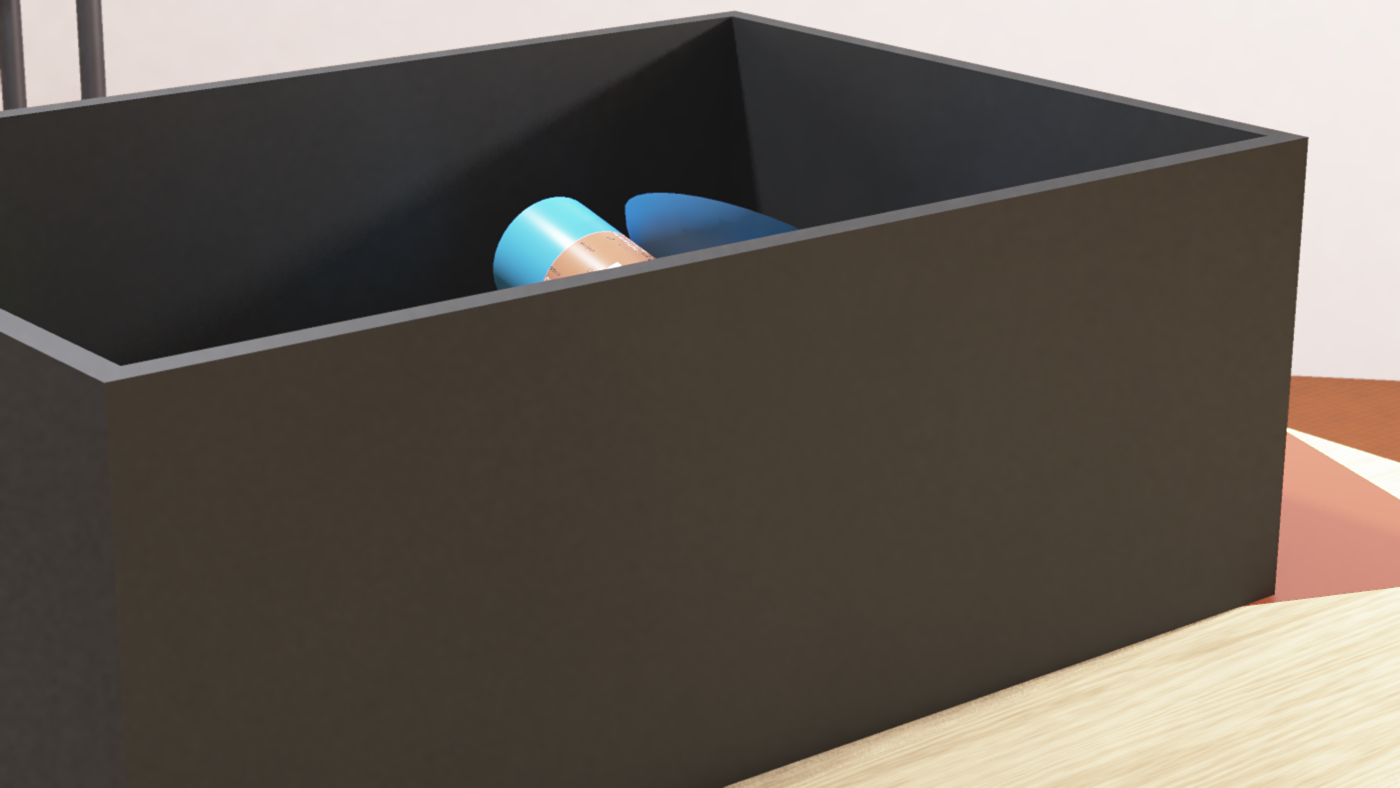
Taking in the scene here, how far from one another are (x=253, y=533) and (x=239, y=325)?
17.70 inches

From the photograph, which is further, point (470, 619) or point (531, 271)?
point (531, 271)

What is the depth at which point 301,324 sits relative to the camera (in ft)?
4.709

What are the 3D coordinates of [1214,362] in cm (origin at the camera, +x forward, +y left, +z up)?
(128.5, -23.0, 1.4)

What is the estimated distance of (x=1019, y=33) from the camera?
463.0 cm

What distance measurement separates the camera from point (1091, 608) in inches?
50.05

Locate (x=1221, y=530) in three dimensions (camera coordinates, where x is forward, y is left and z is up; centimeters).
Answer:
(131.7, -23.9, -6.2)

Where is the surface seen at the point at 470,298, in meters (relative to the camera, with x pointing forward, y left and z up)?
(1.024, 0.082, 0.034)

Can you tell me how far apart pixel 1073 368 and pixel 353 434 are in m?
0.363

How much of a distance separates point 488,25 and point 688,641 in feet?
12.173

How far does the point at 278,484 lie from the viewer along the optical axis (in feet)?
3.209

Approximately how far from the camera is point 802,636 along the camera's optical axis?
115.9 cm

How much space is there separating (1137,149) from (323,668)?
0.526 m

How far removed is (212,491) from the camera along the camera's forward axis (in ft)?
3.155

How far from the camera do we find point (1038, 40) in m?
4.630

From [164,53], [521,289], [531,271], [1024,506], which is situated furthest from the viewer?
[164,53]

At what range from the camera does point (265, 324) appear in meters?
1.422

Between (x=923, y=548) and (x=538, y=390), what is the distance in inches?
8.80

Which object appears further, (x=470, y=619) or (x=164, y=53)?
(x=164, y=53)

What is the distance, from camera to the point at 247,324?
4.643 ft

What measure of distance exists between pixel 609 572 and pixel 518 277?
12.82 inches

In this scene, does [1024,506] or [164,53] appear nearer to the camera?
[1024,506]

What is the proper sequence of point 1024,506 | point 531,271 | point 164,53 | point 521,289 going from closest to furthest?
point 521,289 → point 1024,506 → point 531,271 → point 164,53
